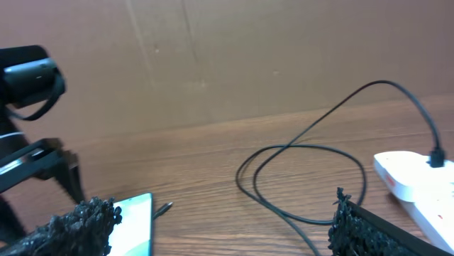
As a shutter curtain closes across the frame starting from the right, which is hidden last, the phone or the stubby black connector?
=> The phone.
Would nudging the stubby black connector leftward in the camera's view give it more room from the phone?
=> No.
